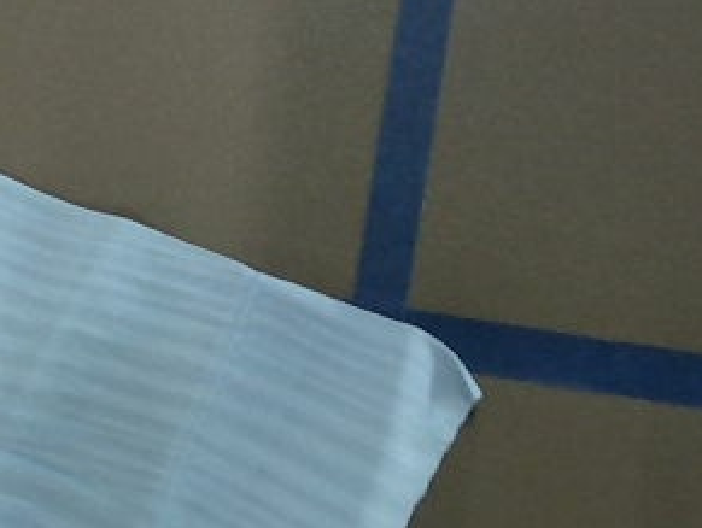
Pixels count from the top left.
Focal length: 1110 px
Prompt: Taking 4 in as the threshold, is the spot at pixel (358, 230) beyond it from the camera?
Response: Yes

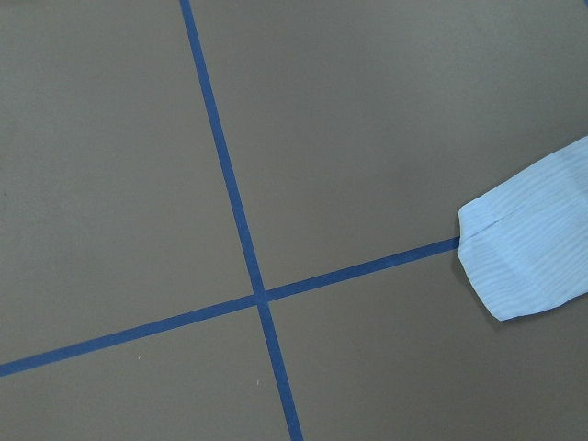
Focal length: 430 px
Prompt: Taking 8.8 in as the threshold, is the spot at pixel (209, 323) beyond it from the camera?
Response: Yes

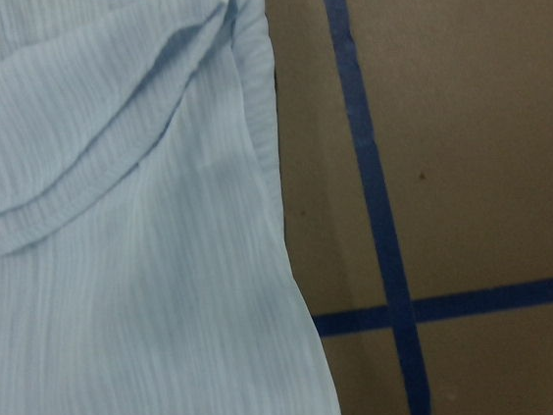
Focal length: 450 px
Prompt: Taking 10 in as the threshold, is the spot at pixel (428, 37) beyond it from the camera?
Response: No

